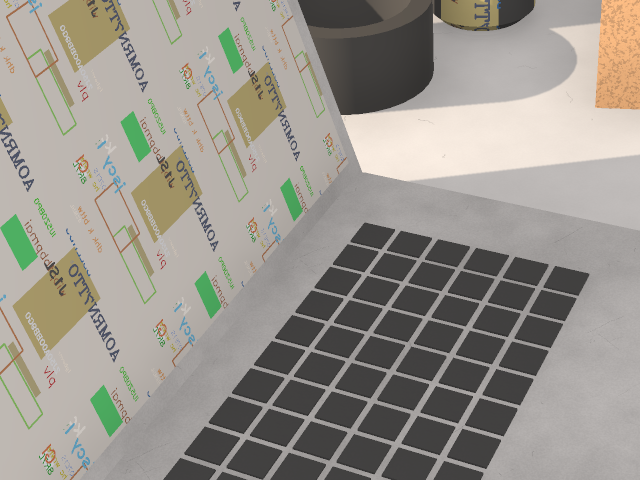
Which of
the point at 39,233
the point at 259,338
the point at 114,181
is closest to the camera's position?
the point at 39,233

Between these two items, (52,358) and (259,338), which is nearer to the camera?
(52,358)

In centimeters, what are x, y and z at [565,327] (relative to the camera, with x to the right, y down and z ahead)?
(10.5, 3.7, 57.0)

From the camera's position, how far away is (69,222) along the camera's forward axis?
0.505 m

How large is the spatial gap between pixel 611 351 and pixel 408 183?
15.6 centimetres

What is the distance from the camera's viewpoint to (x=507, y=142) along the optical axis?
2.348 feet

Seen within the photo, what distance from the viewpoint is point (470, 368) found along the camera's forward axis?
551 millimetres

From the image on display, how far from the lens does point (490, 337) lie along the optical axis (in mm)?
566

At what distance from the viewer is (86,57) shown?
1.695 ft

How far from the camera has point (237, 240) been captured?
0.591 metres

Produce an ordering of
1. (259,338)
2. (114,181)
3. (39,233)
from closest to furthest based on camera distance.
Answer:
(39,233) → (114,181) → (259,338)

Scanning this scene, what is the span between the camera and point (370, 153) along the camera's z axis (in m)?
0.716

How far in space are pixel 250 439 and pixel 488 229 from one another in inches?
6.76

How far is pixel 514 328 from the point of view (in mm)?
571

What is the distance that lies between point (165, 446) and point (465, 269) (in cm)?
16.5

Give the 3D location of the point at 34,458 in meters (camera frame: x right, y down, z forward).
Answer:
(-0.104, 0.079, 0.484)

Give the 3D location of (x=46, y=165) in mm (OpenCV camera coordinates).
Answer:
(-102, -28, 496)

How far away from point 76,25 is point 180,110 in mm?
67

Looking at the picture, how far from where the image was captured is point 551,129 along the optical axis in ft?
2.373

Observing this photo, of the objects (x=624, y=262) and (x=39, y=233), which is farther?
(x=624, y=262)

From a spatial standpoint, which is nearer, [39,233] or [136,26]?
[39,233]

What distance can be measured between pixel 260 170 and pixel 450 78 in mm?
207

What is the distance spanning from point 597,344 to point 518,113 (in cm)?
21.3
